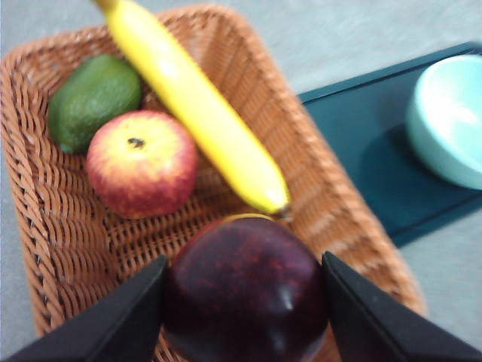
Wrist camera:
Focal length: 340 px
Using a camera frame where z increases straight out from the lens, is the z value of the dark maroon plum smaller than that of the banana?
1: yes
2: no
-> 1: yes
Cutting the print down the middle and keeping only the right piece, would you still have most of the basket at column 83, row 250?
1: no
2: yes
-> 1: no
